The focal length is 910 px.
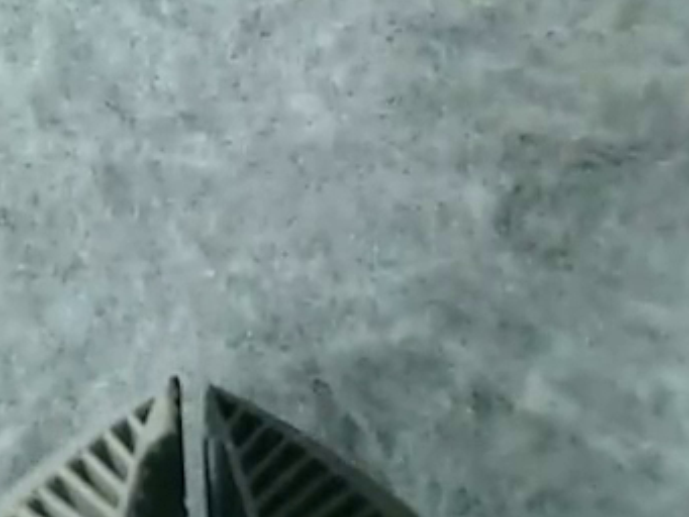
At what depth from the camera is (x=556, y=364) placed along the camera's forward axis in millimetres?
145

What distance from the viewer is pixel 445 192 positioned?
15.2cm

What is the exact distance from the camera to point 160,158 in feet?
0.500

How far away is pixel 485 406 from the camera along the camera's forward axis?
0.471ft

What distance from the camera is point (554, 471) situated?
0.142 metres

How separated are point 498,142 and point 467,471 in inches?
2.13

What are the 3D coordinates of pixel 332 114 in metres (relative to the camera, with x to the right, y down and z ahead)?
(-0.002, -0.024, 0.155)

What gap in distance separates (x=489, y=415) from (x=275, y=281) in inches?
1.57

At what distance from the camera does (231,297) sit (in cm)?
14.6

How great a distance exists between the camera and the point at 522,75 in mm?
157

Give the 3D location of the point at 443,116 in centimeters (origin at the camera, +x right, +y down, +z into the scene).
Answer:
(1.6, -2.4, 15.5)

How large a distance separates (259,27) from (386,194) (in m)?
0.037

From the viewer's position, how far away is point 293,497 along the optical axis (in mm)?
104

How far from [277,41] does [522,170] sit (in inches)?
1.84

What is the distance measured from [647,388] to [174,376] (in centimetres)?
7.3

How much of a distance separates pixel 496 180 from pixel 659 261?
2.9cm

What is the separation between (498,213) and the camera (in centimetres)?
15.1

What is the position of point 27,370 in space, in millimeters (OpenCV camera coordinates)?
(-51, 18, 143)
